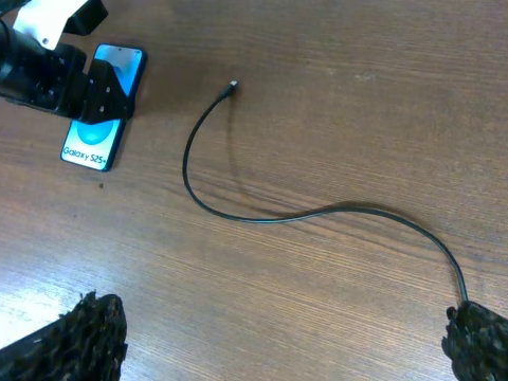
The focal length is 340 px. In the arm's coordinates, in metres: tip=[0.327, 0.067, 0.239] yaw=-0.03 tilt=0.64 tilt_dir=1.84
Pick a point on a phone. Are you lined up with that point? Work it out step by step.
Phone: at (94, 139)
Where the gripper would land if lowered straight down: (349, 270)
Error right in the image ~ -0.303 m
Error up in the image ~ 0.152 m
Image right, in the arm's axes = (cos(yaw), sin(yaw)) = (cos(-0.03), sin(-0.03)) = (1.000, -0.030)
Image up, in the arm's axes = (-sin(yaw), cos(yaw)) = (0.030, 1.000)
Move = error right * image right + error up * image up = -0.303 * (1.000, -0.030) + 0.152 * (0.030, 1.000) = (-0.298, 0.161) m
Target = tip + move = (0.327, 0.067) + (-0.298, 0.161) = (0.029, 0.228) m
Length of the move = sqrt((-0.298)**2 + 0.161**2) = 0.339 m
Lined up (within 0.02 m)? 0.339 >= 0.02, so no
